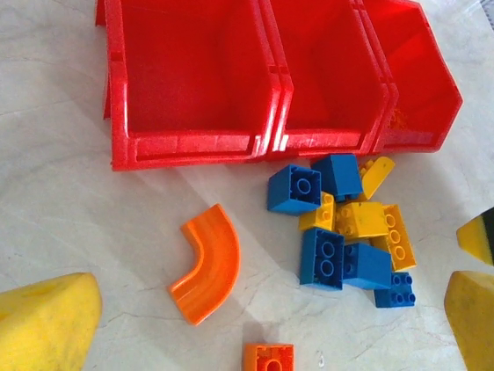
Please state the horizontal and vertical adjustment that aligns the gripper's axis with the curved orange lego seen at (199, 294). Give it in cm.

5.1 cm to the left, 12.3 cm down

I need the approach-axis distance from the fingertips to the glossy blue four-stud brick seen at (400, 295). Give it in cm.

16.4 cm

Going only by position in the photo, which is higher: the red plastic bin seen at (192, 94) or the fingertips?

the red plastic bin seen at (192, 94)

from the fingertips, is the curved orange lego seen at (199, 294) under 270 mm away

yes

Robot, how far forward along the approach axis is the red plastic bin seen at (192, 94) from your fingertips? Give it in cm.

24.3 cm

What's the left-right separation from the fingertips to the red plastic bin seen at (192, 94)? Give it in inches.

2.8 in to the left

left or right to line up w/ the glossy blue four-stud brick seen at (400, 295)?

right

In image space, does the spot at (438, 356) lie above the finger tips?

no

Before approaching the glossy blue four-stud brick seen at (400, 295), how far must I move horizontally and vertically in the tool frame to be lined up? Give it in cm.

12.2 cm to the right, 18.0 cm down

